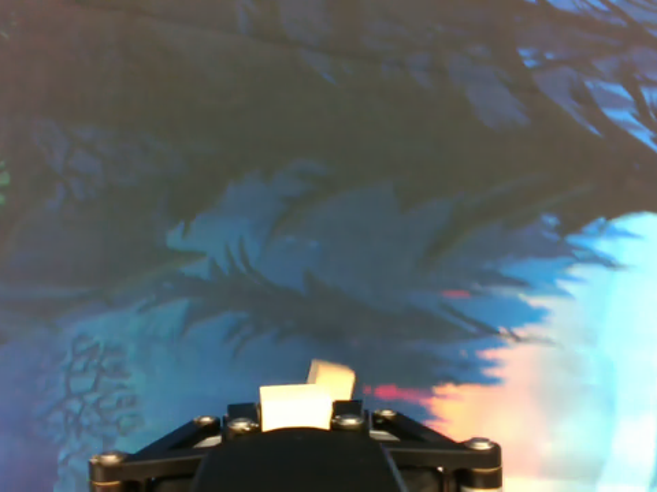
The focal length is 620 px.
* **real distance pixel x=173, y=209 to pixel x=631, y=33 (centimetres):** 28.1
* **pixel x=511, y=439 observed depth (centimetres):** 35.5
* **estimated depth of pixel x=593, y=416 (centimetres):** 36.5
